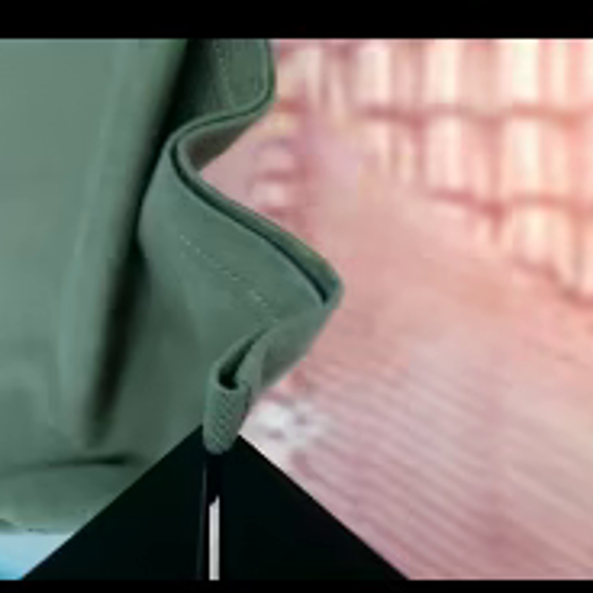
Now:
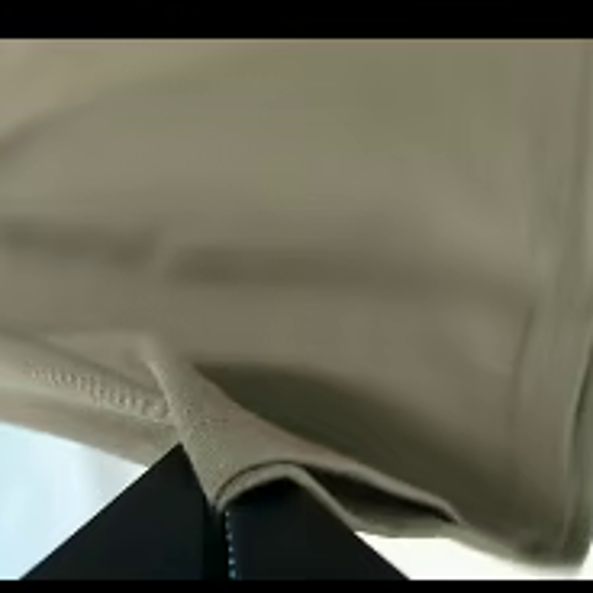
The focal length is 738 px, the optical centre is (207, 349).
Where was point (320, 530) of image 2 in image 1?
on the gripper
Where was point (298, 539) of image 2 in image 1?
on the gripper
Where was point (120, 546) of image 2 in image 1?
on the gripper
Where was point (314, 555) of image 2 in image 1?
on the gripper
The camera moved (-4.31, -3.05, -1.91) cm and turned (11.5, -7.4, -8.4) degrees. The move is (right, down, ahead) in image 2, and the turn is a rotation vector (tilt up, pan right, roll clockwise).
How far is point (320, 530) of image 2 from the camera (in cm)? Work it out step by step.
In image 1: it moves with the camera, so can't triangulate
Depth by eye ≈ 11.2 cm
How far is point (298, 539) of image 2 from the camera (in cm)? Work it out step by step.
In image 1: it moves with the camera, so can't triangulate
Depth by eye ≈ 11.0 cm
